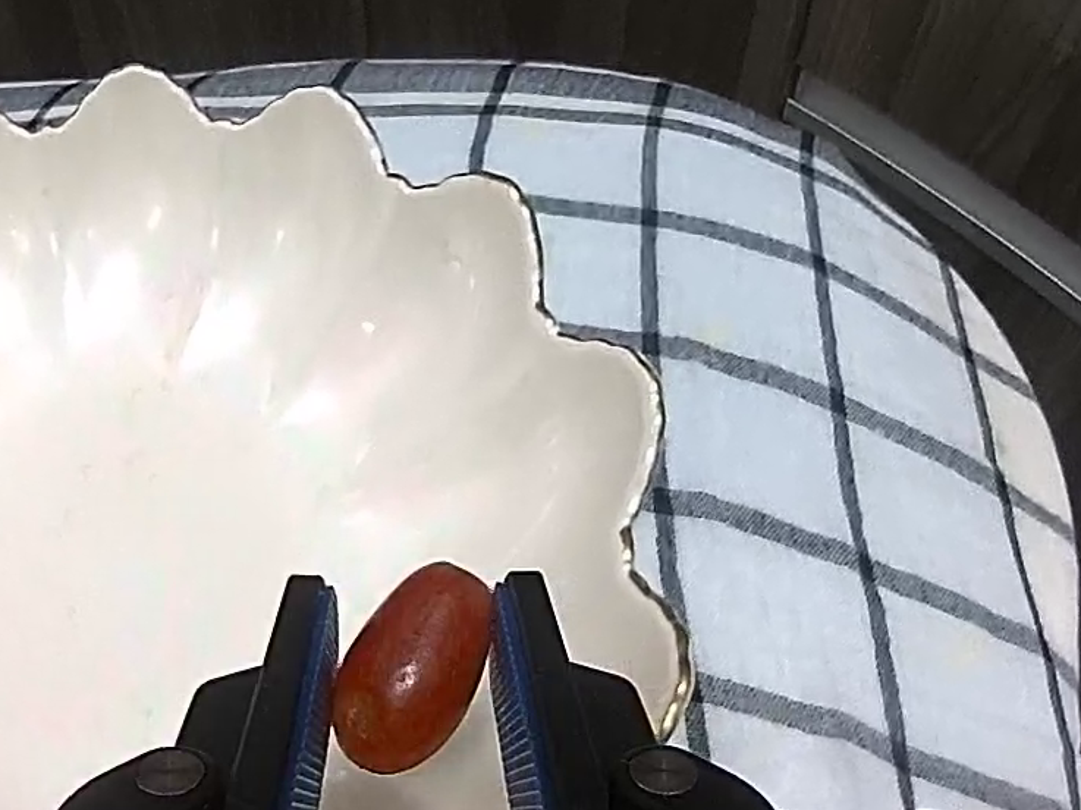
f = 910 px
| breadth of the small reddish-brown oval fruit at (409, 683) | 18 mm |
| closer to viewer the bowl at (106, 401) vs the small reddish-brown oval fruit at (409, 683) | the small reddish-brown oval fruit |
